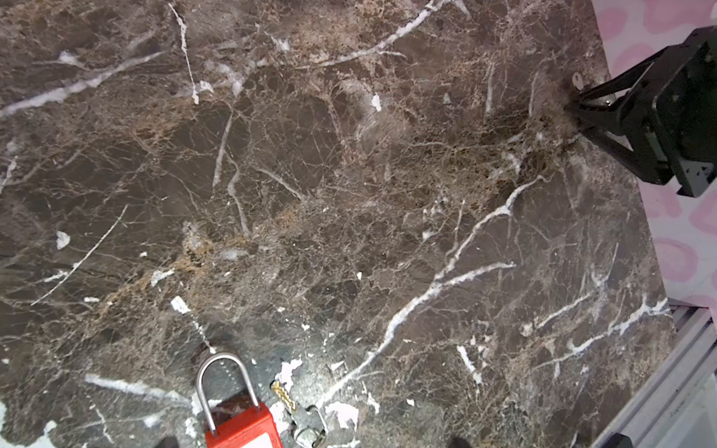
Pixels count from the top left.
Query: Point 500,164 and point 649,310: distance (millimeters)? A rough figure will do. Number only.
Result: 265
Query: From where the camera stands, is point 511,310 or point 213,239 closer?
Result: point 213,239
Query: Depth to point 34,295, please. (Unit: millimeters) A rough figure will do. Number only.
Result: 167
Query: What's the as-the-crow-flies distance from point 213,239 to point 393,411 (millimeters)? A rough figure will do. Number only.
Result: 176
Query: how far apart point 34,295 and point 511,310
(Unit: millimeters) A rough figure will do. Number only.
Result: 347
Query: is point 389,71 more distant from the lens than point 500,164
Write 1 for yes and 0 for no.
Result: 0
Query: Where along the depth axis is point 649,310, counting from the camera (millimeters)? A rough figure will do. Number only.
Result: 454
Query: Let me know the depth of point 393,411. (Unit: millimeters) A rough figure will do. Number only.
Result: 273
